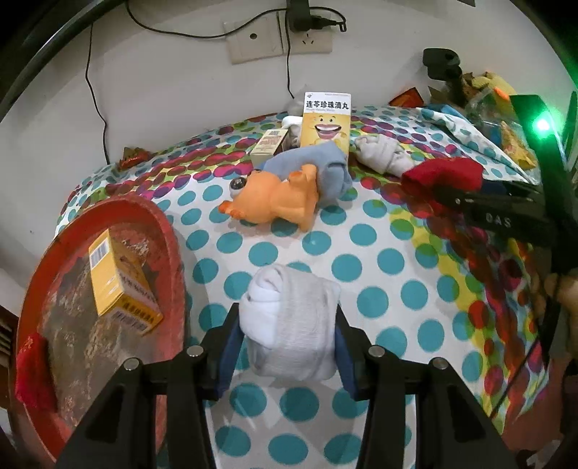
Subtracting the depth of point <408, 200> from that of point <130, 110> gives 2.4 in.
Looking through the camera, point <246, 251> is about 7.3 in away.
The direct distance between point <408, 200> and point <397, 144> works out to 2.8 in.
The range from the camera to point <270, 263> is 7.0 in.
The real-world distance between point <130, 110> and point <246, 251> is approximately 13.8 in.
